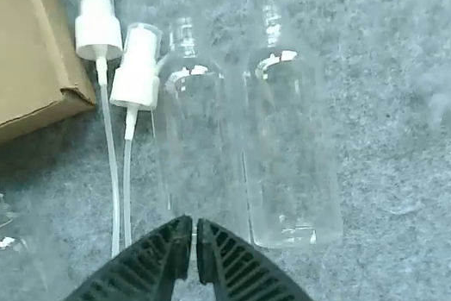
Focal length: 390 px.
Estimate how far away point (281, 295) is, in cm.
9.2
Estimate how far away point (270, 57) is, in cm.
20.6
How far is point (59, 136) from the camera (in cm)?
20.8
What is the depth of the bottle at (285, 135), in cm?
20.7
